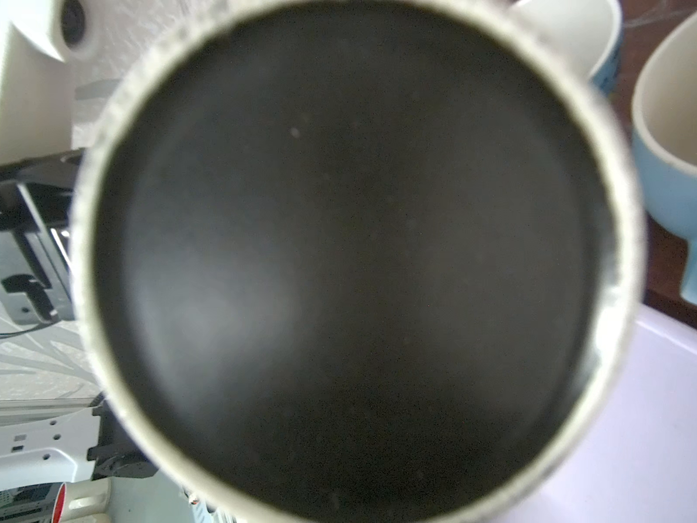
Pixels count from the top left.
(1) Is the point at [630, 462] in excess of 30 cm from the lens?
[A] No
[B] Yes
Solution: [A] No
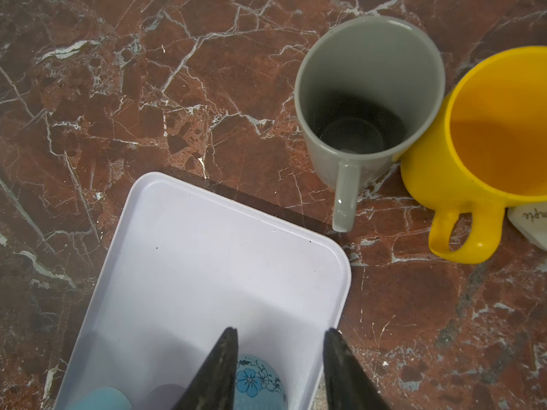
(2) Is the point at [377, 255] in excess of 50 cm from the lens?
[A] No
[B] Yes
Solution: [A] No
